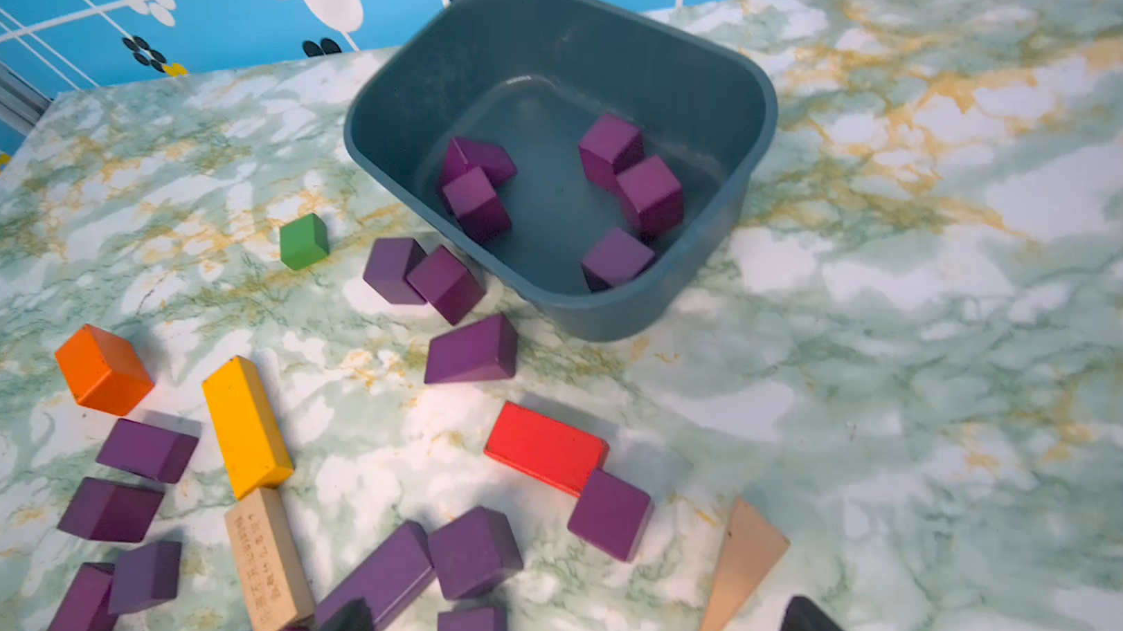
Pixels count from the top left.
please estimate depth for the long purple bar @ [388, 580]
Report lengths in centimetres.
It's 23.0cm away.
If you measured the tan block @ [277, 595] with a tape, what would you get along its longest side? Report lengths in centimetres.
I make the tan block @ [277, 595] about 7.2cm.
